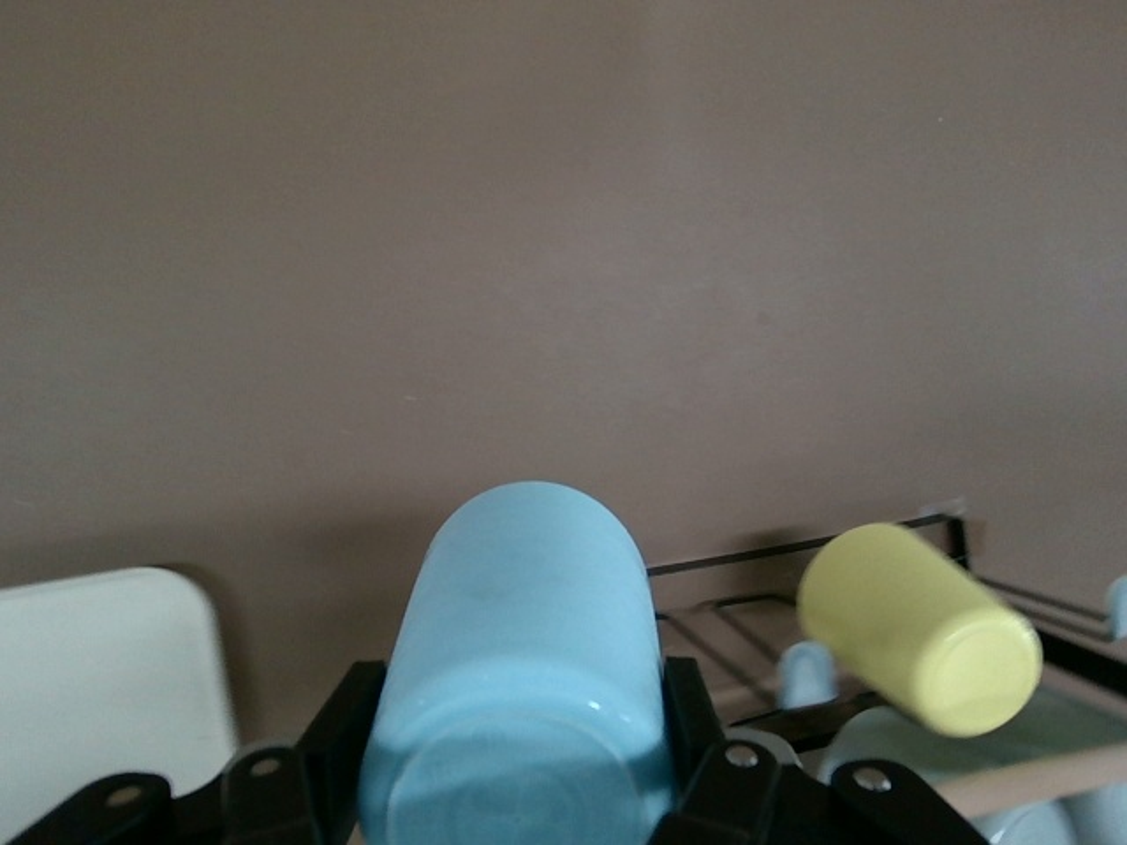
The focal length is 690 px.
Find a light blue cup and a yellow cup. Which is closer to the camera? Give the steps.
Light blue cup: pixel (518, 731), depth ≈ 11.4 cm
Yellow cup: pixel (902, 617), depth ≈ 28.7 cm
Comparison: 11.4 < 28.7
Answer: light blue cup
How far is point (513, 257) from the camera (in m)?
0.398
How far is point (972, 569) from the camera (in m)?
0.451
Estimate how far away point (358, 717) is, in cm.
13.6
